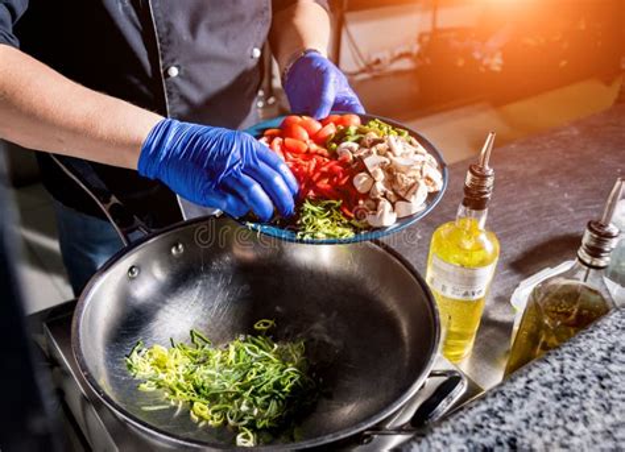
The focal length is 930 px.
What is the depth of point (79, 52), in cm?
145.3
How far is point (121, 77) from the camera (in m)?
1.49
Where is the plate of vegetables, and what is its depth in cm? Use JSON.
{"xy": [351, 177], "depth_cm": 128.9}
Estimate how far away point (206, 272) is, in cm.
125.3
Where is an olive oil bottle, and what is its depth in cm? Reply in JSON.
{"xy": [466, 261], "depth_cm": 112.8}
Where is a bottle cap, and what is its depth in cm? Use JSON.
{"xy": [480, 178], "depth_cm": 106.5}
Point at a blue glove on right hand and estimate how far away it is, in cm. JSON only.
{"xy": [218, 169], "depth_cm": 127.3}
